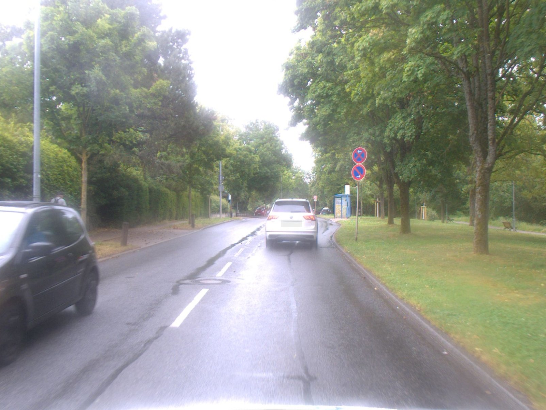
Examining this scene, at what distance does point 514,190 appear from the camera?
55.1 m

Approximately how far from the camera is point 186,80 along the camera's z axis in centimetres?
2247

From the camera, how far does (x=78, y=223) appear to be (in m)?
7.46

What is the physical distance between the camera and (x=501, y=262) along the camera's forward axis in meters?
12.0

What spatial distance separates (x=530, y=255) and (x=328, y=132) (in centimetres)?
1344

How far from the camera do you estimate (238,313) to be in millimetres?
7546

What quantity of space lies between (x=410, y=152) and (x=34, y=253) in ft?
64.3

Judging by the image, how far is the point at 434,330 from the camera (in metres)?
6.58

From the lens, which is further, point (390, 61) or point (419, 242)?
point (419, 242)

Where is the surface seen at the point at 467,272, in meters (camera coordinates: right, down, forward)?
(3.72, 1.23, 10.58)

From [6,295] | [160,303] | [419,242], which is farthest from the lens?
[419,242]

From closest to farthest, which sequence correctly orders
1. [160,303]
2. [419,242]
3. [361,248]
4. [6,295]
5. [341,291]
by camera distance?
[6,295], [160,303], [341,291], [361,248], [419,242]

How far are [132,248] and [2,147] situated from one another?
465 centimetres

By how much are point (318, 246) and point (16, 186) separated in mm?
9586

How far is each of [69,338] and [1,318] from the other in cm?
99

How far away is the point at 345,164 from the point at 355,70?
3118cm

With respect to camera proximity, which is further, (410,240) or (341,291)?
(410,240)

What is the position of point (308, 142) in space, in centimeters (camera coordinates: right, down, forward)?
(167, -278, 2572)

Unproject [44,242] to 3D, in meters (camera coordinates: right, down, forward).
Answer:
(-2.97, 0.47, 7.19)

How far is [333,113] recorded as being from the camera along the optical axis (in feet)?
70.9

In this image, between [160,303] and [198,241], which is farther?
[198,241]

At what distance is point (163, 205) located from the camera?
120ft

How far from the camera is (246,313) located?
7.58m
